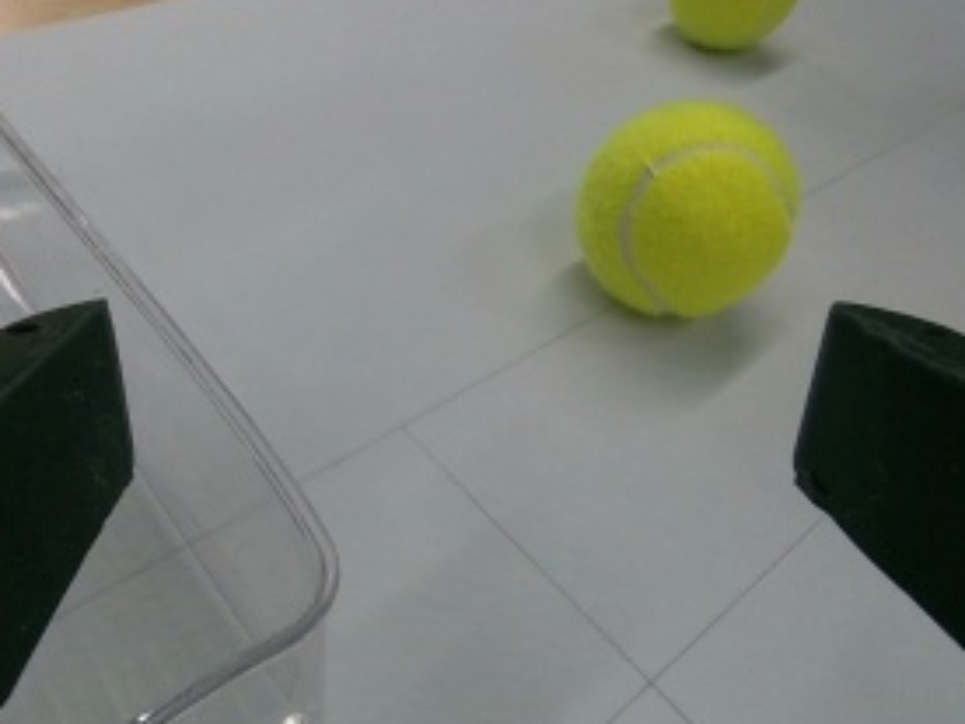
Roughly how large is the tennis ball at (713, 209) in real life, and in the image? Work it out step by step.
Actual size ≈ 6.2 cm
Opposite edges: (578, 209), (795, 209)
Apparent size = 795 − 578 = 217 px
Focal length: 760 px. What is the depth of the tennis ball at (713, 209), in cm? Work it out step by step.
Depth = focal length × actual size ÷ apparent size = 760 × 6.2 ÷ 217 = 21.7 cm
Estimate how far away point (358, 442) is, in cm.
20.8
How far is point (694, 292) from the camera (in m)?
0.22
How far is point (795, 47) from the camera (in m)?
0.41
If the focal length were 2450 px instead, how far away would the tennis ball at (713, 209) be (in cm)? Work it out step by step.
Depth = focal length × actual size ÷ apparent size = 2450 × 6.2 ÷ 217 = 70.0 cm
